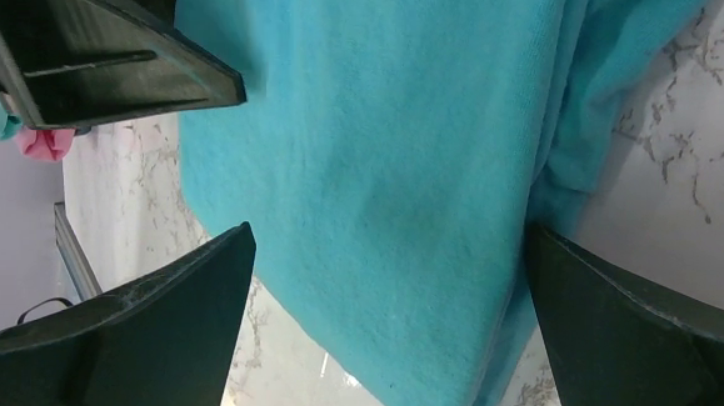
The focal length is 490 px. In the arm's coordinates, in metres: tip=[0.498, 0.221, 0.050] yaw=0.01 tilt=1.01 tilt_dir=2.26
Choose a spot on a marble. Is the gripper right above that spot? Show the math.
Marble: pixel (692, 210)
Where the gripper would land: (398, 236)
Gap right in the picture ≈ 0.073 m
Gap up in the picture ≈ 0.014 m
Picture right, in the arm's axes = (cos(yaw), sin(yaw)) = (cos(0.01), sin(0.01)) = (1.000, 0.010)
Picture up, in the arm's axes = (-sin(yaw), cos(yaw)) = (-0.010, 1.000)
Move = gap right × picture right + gap up × picture up = 0.073 × (1.000, 0.010) + 0.014 × (-0.010, 1.000) = (0.073, 0.015) m
Goal = tip + move = (0.498, 0.221) + (0.073, 0.015) = (0.571, 0.236) m
Distance to move = √(0.073² + 0.015²) = 0.075 m
Lined up (within 0.02 m)? 0.075 ≥ 0.02, so no
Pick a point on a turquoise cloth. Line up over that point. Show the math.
Turquoise cloth: pixel (439, 33)
Where the gripper would land: (398, 236)
Gap right in the picture ≈ 0.017 m
Gap up in the picture ≈ 0.060 m
Picture right, in the arm's axes = (cos(yaw), sin(yaw)) = (cos(0.01), sin(0.01)) = (1.000, 0.010)
Picture up, in the arm's axes = (-sin(yaw), cos(yaw)) = (-0.010, 1.000)
Move = gap right × picture right + gap up × picture up = 0.017 × (1.000, 0.010) + 0.060 × (-0.010, 1.000) = (0.016, 0.060) m
Goal = tip + move = (0.498, 0.221) + (0.016, 0.060) = (0.514, 0.281) m
Distance to move = √(0.016² + 0.060²) = 0.062 m
Lined up before moving (within 0.02 m)? 0.062 ≥ 0.02, so no
